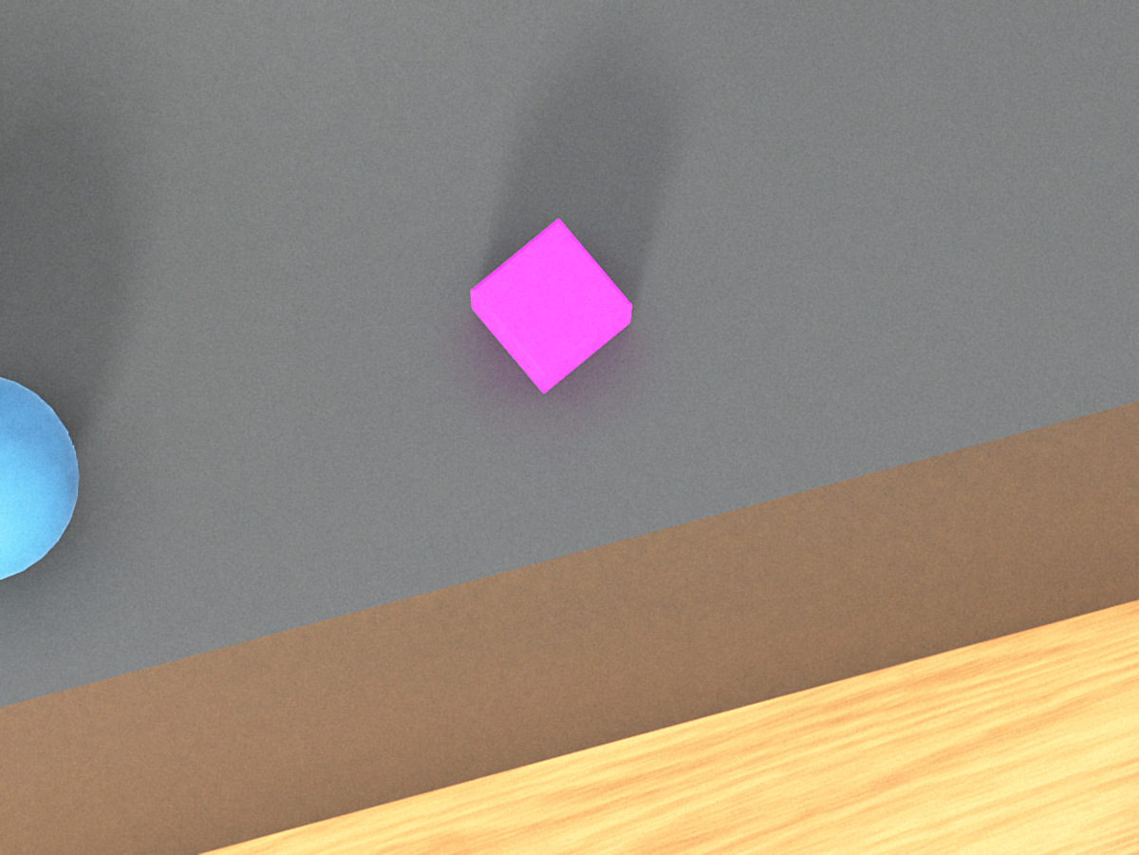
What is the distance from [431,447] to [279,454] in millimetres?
30

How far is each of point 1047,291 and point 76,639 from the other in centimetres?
20.2

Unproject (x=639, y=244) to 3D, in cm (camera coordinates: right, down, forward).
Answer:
(1.4, -3.6, 95.3)

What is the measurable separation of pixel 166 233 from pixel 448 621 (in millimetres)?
108

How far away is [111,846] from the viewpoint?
4.370 feet

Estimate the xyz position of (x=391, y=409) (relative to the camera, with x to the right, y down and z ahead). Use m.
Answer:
(-0.035, -0.003, 0.948)

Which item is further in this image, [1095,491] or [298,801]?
[298,801]

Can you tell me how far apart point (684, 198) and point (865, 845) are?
0.524 meters

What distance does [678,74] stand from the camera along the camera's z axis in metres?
0.958

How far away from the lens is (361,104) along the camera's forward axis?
95.7 cm

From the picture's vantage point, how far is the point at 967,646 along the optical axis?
1.455m

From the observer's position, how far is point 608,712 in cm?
133.7

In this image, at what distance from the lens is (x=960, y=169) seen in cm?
95.6

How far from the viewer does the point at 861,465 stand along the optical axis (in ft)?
3.108

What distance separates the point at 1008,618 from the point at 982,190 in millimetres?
452

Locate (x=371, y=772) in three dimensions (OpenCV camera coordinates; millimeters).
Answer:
(-54, 94, 1323)

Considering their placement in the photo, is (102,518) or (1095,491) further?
(1095,491)

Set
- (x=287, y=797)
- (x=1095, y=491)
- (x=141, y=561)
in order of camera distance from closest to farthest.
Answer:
(x=141, y=561), (x=1095, y=491), (x=287, y=797)

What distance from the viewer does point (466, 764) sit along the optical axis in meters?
1.382

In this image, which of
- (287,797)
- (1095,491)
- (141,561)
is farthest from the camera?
(287,797)

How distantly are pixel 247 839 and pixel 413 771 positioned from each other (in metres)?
0.098

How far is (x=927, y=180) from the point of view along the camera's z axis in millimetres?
956

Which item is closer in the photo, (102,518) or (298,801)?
(102,518)
